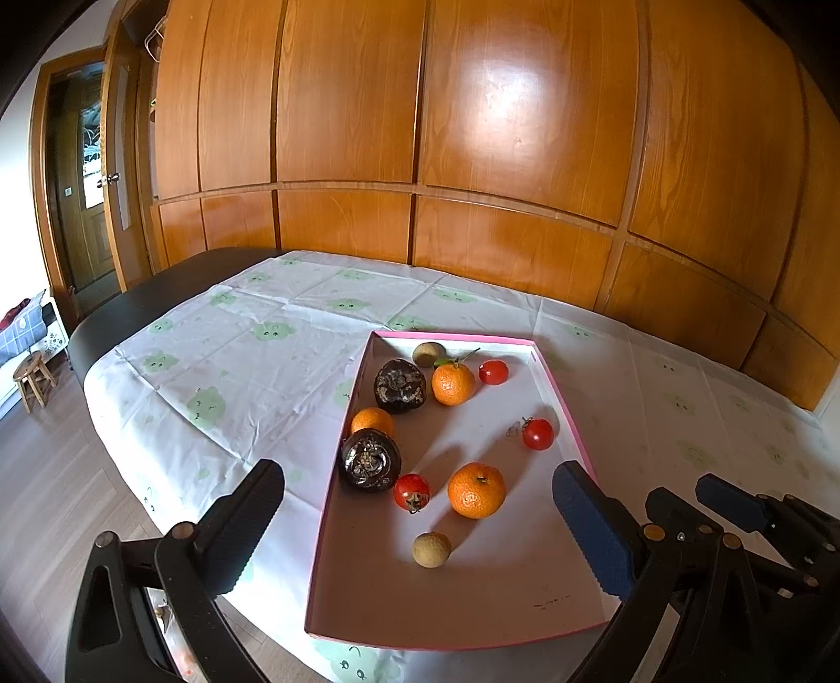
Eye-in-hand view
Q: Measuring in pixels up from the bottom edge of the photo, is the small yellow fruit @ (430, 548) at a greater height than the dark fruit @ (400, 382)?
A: no
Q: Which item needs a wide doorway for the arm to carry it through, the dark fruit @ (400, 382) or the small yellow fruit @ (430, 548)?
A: the dark fruit
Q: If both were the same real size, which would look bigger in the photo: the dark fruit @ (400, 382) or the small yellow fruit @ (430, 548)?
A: the small yellow fruit
